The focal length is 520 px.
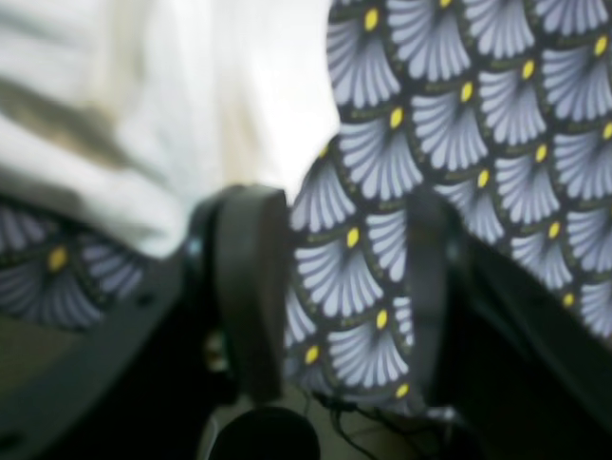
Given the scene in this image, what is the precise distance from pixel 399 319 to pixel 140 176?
0.308 feet

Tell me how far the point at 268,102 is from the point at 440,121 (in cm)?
5.7

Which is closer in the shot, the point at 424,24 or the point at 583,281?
the point at 424,24

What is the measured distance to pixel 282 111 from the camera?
6.00 inches

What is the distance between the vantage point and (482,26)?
0.168m

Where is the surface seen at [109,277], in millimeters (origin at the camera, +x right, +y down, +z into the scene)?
(-54, 13, 148)

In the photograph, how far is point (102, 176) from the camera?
0.136 meters

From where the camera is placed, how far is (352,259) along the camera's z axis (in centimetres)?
16.8

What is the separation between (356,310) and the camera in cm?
17.0

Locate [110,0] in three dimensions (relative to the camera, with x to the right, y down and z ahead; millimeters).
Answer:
(-46, -54, 131)

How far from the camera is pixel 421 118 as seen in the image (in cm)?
16.7

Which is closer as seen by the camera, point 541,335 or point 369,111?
point 541,335

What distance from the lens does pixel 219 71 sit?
0.474ft

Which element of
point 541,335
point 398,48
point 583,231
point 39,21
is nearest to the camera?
point 541,335

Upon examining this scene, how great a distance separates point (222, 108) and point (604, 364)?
0.114m

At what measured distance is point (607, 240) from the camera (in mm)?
194

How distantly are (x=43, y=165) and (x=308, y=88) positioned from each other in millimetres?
73

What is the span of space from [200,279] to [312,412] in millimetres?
944

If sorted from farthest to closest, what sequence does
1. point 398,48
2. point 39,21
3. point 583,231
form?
point 583,231 → point 398,48 → point 39,21

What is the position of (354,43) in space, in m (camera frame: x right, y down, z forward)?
(0.015, -0.055, 0.157)

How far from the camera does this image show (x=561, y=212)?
18.7cm

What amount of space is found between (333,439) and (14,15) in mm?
983

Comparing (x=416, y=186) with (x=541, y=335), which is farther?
(x=416, y=186)
